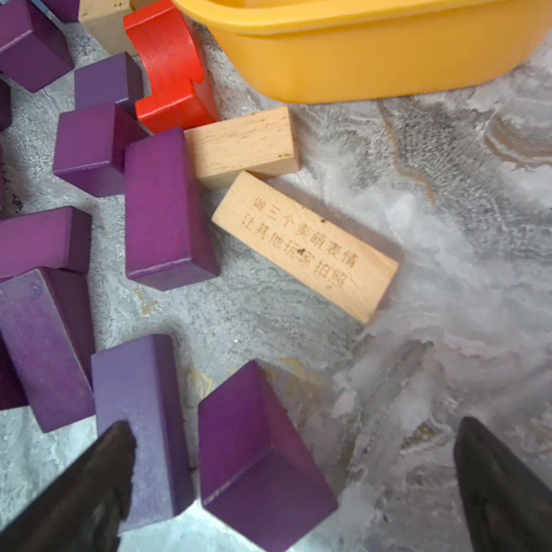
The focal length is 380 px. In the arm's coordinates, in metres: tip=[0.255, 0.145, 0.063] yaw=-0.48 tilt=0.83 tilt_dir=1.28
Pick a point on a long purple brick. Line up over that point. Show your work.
Long purple brick: pixel (141, 408)
Where the gripper would land: (317, 419)
Error right in the picture ≈ -0.067 m
Error up in the picture ≈ 0.003 m
Picture right, in the arm's axes = (cos(yaw), sin(yaw)) = (cos(-0.48), sin(-0.48)) = (0.887, -0.462)
Picture up, in the arm's axes = (-sin(yaw), cos(yaw)) = (0.462, 0.887)
Move = error right × picture right + error up × picture up = -0.067 × (0.887, -0.462) + 0.003 × (0.462, 0.887) = (-0.058, 0.034) m
Target = tip + move = (0.255, 0.145) + (-0.058, 0.034) = (0.197, 0.179) m
Distance to move = √((-0.058)² + 0.034²) = 0.067 m
Lined up before the move (within 0.02 m)? 0.067 ≥ 0.02, so no
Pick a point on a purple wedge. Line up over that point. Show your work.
Purple wedge: pixel (262, 455)
Where the gripper would land: (317, 419)
Error right in the picture ≈ -0.014 m
Error up in the picture ≈ -0.007 m
Picture right, in the arm's axes = (cos(yaw), sin(yaw)) = (cos(-0.48), sin(-0.48)) = (0.887, -0.462)
Picture up, in the arm's axes = (-sin(yaw), cos(yaw)) = (0.462, 0.887)
Move = error right × picture right + error up × picture up = -0.014 × (0.887, -0.462) + (-0.007) × (0.462, 0.887) = (-0.016, 0.000) m
Target = tip + move = (0.255, 0.145) + (-0.016, 0.000) = (0.239, 0.145) m
Distance to move = √((-0.016)² + 0.000²) = 0.016 m
Lined up before the move (within 0.02 m)? 0.016 < 0.02, so yes
